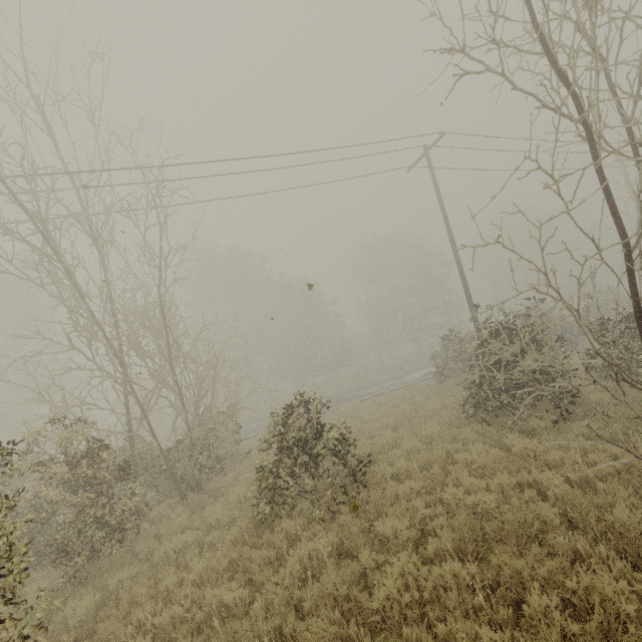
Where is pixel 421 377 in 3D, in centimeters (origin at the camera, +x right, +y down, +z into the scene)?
(725, 408, 2309)

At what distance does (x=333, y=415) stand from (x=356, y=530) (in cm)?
1243

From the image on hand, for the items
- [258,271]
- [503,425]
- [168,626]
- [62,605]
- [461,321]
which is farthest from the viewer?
[461,321]

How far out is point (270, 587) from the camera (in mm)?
5258

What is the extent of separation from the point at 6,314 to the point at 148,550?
2672 centimetres

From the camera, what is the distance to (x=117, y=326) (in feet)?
35.3

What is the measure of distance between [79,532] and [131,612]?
250cm

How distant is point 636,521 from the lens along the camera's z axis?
14.7 feet

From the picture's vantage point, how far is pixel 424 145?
1584 centimetres

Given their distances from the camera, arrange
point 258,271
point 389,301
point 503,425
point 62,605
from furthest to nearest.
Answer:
1. point 389,301
2. point 258,271
3. point 503,425
4. point 62,605

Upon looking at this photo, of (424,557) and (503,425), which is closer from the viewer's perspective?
(424,557)

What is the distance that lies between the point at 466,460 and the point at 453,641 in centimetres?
492

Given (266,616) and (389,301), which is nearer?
(266,616)

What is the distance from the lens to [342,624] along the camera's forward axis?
442cm

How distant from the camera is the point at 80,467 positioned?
6.98 metres

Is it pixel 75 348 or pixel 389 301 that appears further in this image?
pixel 389 301

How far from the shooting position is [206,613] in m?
5.36

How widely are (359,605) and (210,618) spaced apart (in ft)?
8.97

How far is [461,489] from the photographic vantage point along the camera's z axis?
657 centimetres

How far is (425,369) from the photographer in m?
26.1

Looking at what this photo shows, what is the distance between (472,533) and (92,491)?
8957mm

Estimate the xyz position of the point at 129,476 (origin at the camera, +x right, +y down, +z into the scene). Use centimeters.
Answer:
(-447, 365, 752)
